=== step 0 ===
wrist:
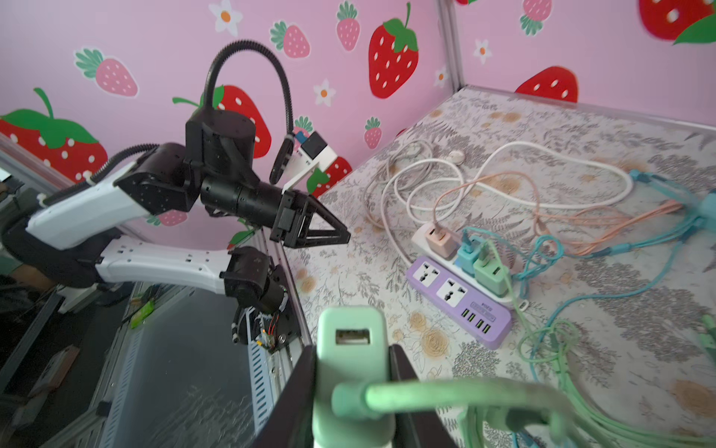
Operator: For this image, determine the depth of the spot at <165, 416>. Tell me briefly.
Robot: Close to 19.8 in.
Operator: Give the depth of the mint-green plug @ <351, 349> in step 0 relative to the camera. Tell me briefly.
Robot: Roughly 3.4 in from the viewpoint.
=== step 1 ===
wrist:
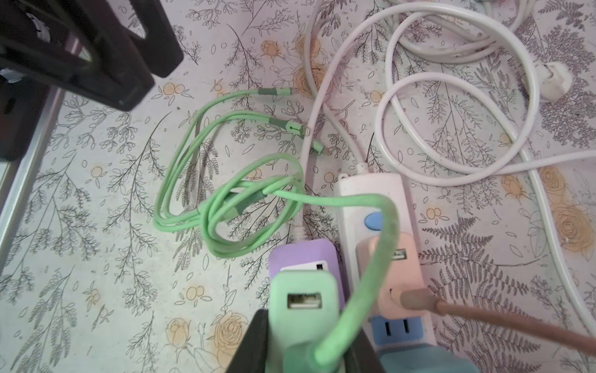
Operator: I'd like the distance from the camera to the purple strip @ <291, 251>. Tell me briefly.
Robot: That's 7.0 in.
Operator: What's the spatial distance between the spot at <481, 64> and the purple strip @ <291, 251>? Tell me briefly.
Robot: 10.7 in
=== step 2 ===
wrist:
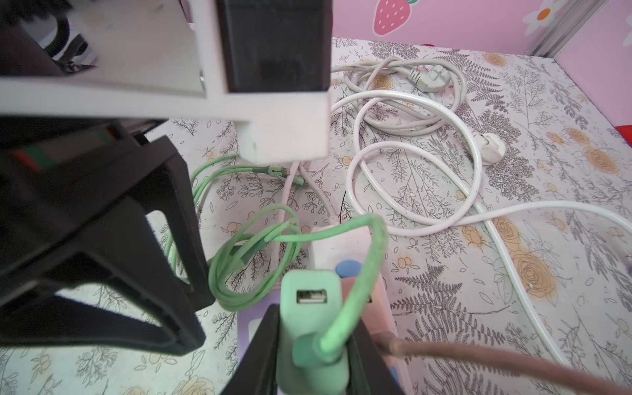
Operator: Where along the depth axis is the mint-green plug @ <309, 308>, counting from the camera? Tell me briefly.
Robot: 3.4 in from the camera.
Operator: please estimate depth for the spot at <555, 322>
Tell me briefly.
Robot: Roughly 7.5 in.
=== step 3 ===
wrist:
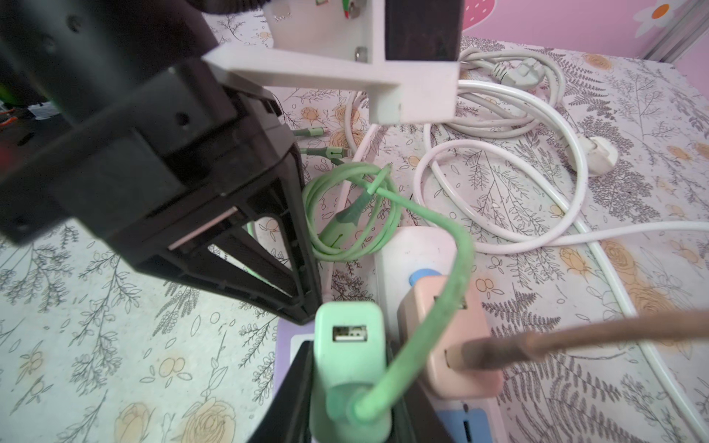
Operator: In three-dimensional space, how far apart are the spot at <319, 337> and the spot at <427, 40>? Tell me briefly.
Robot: They're about 4.1 in apart.
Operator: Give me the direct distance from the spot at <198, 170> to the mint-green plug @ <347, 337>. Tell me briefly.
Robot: Roughly 2.7 in.
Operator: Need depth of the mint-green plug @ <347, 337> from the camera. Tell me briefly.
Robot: About 3.5 in.
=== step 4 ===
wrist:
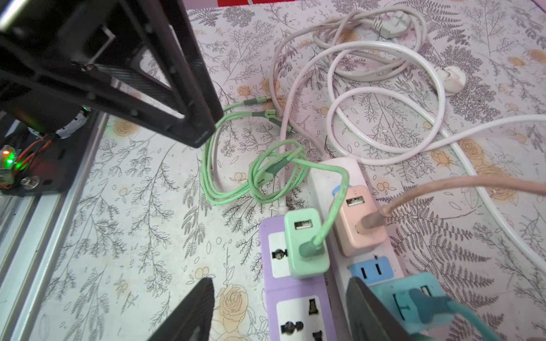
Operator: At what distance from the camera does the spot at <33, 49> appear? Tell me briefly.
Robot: That's 3.2 in.
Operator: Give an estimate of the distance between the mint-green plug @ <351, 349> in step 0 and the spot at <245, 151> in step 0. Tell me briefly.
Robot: approx 10.9 in
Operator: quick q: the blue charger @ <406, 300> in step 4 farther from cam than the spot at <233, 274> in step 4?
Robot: No
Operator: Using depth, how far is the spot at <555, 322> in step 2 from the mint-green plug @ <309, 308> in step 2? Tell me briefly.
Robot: 9.6 in
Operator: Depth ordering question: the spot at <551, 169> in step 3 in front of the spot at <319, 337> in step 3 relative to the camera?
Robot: No
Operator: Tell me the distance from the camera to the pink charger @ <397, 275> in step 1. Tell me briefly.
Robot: Roughly 5.2 in.
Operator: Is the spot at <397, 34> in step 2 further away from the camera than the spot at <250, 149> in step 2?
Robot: Yes
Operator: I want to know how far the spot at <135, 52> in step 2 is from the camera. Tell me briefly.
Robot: Depth: 2.5 in.
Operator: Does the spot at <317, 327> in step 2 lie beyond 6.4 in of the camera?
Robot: No
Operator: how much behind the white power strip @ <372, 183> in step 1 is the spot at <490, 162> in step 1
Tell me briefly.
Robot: 1.6 in farther.
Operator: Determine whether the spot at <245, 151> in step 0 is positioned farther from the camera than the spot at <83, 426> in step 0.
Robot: No
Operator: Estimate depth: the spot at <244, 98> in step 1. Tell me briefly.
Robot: It's about 9.6 in away.
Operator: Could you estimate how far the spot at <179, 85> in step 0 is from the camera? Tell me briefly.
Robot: Close to 22.1 in.
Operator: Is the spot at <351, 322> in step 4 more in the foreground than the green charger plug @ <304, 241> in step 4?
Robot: Yes
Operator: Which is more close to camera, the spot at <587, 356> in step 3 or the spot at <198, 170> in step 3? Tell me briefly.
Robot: It's the spot at <198, 170> in step 3.
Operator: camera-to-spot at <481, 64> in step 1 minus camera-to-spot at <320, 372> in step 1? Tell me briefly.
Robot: The spot at <481, 64> in step 1 sits 7.4 in further back.
